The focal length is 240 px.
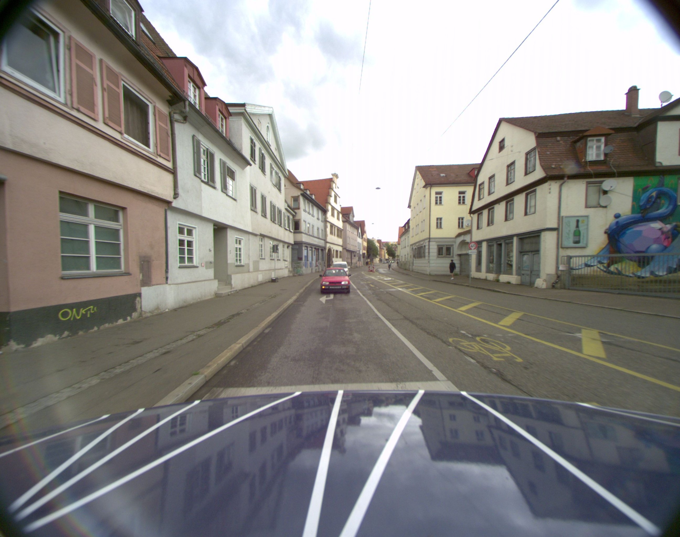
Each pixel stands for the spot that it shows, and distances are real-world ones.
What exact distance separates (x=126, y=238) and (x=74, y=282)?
1.64 metres

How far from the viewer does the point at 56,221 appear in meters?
5.02

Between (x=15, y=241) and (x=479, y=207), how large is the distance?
27139 millimetres

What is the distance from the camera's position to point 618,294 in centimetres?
1177

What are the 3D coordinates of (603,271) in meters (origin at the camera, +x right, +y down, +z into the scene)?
(15.25, 0.00, 13.91)

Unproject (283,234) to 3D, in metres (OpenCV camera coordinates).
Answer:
(-5.49, -3.47, 22.48)

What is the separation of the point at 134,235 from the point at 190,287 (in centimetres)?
291

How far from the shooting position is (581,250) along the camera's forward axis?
14065mm

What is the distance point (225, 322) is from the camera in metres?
7.37

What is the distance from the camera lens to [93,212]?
587 centimetres

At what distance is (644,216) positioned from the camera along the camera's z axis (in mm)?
13540

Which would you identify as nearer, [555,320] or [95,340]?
[95,340]

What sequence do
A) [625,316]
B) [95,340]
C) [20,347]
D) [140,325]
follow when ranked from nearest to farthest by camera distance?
[20,347] → [95,340] → [140,325] → [625,316]

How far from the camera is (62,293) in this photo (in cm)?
503

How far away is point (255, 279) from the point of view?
51.2 ft

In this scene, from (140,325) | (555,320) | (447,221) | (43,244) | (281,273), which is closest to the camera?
(43,244)

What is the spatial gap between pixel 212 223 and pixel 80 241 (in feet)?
17.4

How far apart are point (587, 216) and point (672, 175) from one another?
446 centimetres

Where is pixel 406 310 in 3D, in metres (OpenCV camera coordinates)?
(2.54, 1.53, 9.34)

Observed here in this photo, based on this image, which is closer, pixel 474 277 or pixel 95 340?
pixel 95 340

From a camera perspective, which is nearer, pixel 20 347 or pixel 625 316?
pixel 20 347

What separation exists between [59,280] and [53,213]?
1415 millimetres

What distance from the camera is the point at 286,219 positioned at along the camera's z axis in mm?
24369
